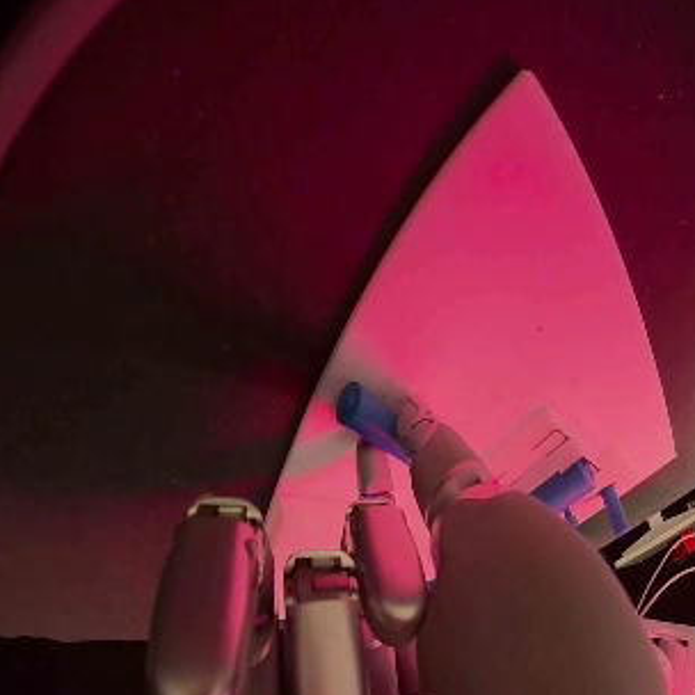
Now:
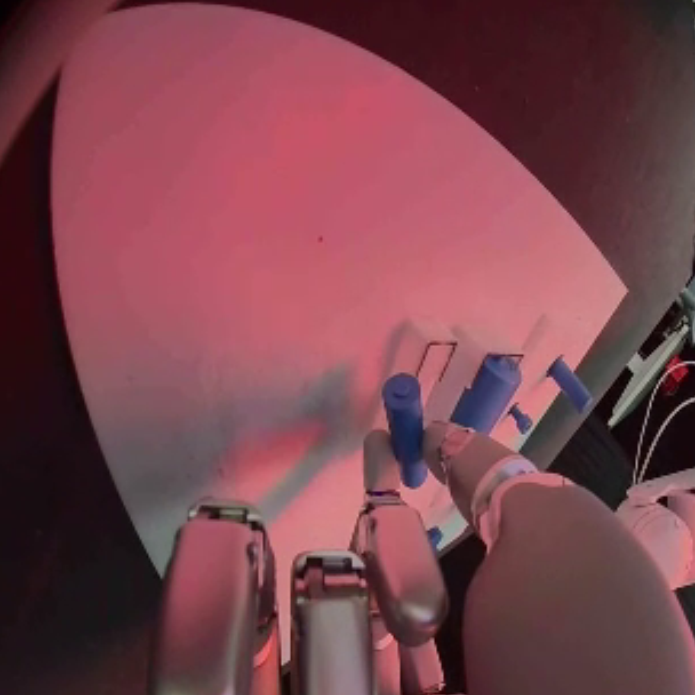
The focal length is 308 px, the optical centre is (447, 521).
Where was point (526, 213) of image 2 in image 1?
[638, 374]
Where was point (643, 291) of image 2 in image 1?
[687, 461]
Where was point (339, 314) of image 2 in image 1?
[519, 376]
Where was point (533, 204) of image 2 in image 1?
[644, 370]
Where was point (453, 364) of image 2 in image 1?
[559, 451]
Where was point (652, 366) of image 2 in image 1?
[670, 529]
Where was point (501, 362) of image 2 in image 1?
[586, 467]
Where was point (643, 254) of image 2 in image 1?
out of view
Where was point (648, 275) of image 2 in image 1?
out of view
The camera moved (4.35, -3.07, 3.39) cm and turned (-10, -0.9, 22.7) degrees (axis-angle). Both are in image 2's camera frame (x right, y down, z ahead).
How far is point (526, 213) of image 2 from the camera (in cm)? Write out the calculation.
Same point in image 1: (638, 374)
Lens distortion: too large to triangulate
Depth: about 11.0 cm
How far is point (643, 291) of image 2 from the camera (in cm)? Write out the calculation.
Same point in image 1: (687, 461)
Lens distortion: too large to triangulate
Depth: about 30.9 cm
